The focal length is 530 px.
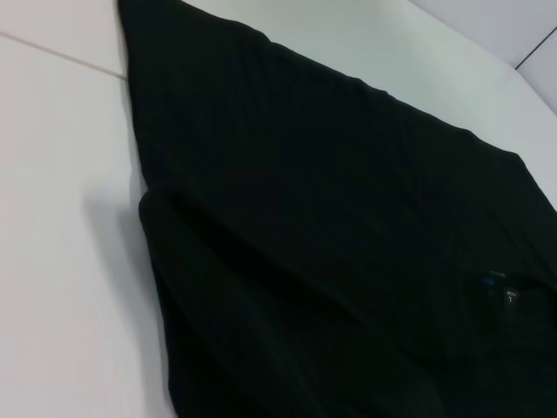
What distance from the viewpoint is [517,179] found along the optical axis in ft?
1.908

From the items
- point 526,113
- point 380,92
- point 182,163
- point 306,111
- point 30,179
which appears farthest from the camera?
point 526,113

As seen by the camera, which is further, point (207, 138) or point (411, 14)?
point (411, 14)

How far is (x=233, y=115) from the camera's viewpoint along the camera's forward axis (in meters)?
0.345

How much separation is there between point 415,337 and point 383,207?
109 millimetres

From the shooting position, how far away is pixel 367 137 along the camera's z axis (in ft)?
1.447

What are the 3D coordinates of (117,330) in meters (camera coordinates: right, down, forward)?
(-0.058, 0.044, 0.199)

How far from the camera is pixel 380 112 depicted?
0.494 meters

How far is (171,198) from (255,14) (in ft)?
1.002

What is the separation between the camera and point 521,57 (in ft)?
3.431

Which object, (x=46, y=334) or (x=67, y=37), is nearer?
(x=46, y=334)

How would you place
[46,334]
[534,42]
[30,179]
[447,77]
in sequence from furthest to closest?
1. [534,42]
2. [447,77]
3. [30,179]
4. [46,334]

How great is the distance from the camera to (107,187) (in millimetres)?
244

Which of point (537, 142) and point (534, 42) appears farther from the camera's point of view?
point (534, 42)

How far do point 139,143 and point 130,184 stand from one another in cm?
2.8

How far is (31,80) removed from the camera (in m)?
0.264

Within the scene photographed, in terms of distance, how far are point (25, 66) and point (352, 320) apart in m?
0.206

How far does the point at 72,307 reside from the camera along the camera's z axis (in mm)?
195

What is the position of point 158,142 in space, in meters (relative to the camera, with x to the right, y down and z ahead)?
(-0.060, -0.037, 0.279)

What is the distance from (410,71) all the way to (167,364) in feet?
1.772

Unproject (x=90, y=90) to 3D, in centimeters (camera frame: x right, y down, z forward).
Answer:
(-9.7, -6.5, 28.5)

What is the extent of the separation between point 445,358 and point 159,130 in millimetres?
199

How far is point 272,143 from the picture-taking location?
1.145 ft
